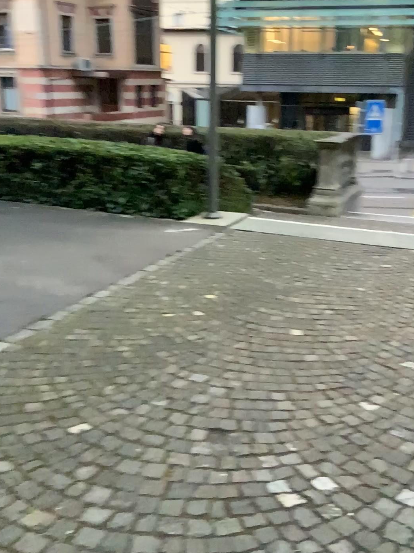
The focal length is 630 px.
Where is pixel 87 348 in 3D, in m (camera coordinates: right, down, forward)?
(-0.71, 0.42, 3.77)

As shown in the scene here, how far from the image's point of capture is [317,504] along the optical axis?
7.77 feet

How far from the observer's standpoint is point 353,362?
3.62 m

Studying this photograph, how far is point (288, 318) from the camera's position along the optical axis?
430 centimetres

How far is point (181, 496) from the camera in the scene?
2.42 m

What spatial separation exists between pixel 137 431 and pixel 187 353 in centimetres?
91

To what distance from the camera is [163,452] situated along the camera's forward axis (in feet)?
8.90

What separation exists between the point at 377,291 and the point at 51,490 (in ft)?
10.4

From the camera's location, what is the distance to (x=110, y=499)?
239cm

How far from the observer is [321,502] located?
2.38 meters

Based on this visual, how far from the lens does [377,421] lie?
2.97 m

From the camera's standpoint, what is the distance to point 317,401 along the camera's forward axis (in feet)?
10.4

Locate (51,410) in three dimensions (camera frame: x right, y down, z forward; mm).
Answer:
(-742, 639, 3044)

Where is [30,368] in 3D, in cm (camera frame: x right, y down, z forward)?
(-96, 51, 349)
